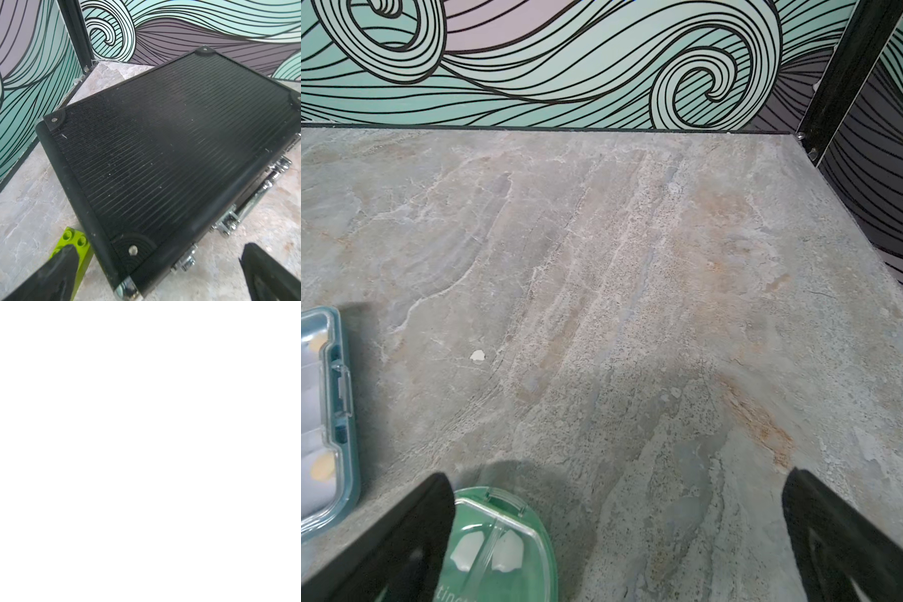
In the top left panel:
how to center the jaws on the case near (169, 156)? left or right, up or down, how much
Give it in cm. right by 0.9; up by 1.0
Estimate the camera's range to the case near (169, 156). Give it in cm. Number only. 16.5
